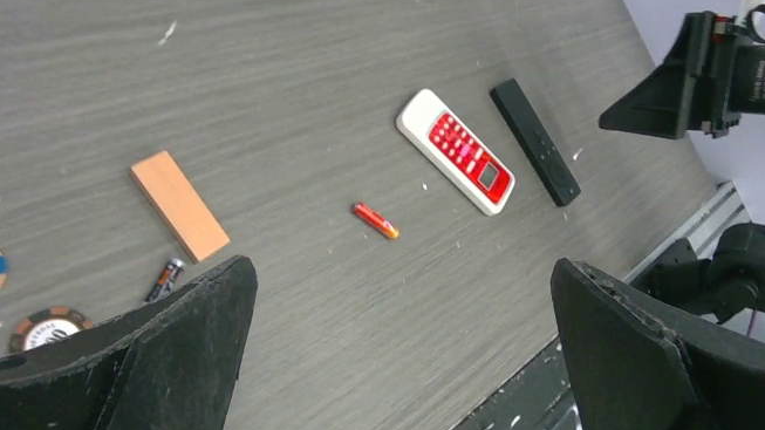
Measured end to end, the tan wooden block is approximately 77 millimeters.
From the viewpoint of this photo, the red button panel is 480 millimeters away.
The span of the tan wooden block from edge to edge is 27 millimeters.
